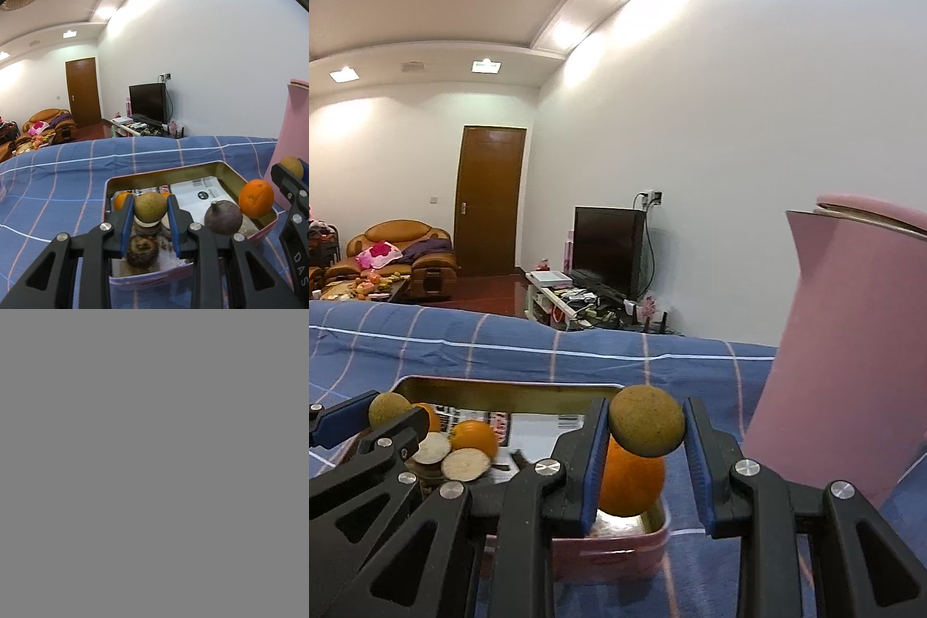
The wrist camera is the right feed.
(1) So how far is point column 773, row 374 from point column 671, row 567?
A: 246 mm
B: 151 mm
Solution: B
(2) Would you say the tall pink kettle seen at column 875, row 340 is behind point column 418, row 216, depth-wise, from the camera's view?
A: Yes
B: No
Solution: B
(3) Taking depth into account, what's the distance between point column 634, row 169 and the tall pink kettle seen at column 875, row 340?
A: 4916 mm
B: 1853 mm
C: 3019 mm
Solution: B
